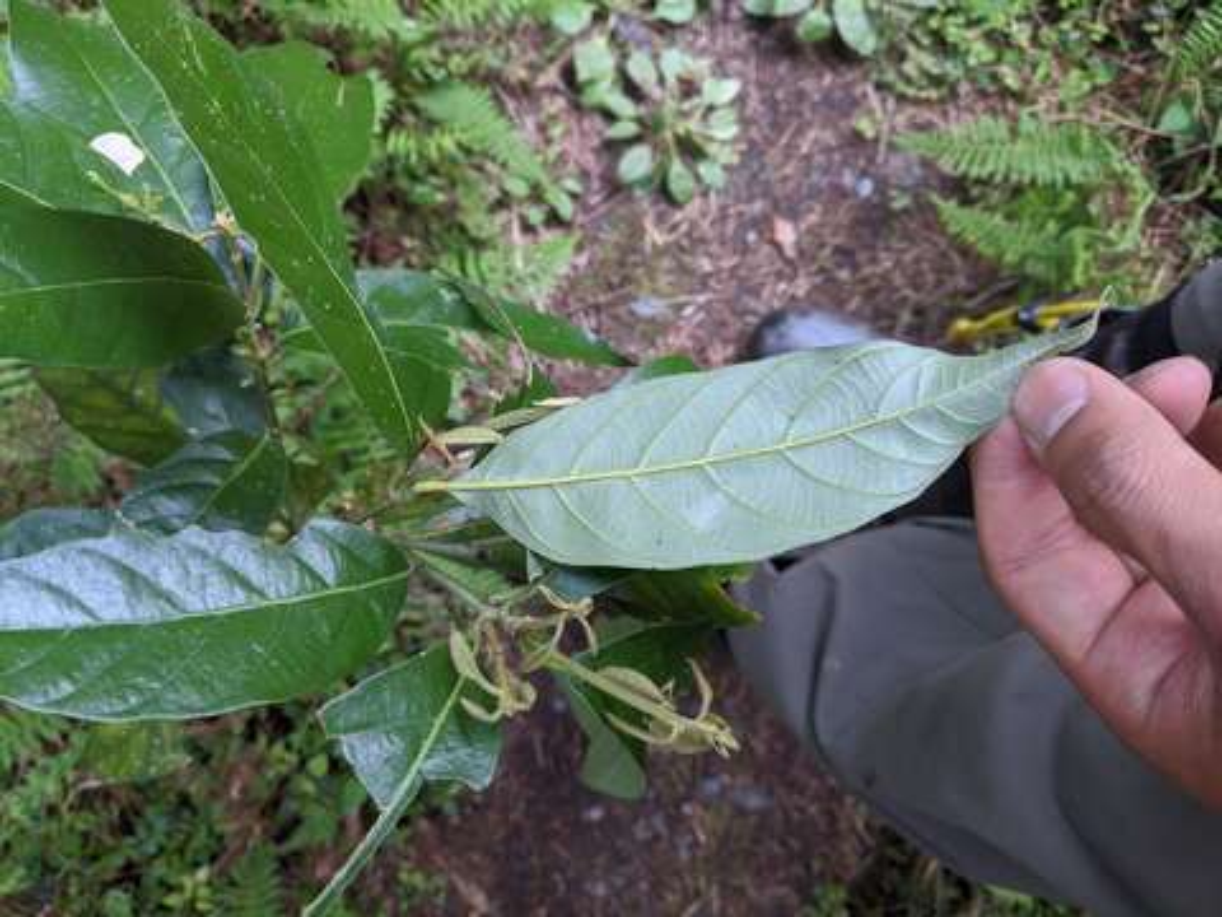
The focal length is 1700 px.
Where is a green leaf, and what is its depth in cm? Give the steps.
Pixel: (744, 452)
Endpoints: (474, 508), (1090, 334)
Span in pixels = sqrt((1090 - 474)**2 + (508 - 334)**2) = 640 px
Physical span ~ 13.5 cm
Distance = focal length * physical span / span in pixels = 1700 * 13.5 / 640 = 35.9 cm
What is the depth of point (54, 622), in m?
0.337
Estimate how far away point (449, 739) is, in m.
0.382
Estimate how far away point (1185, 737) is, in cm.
44.4
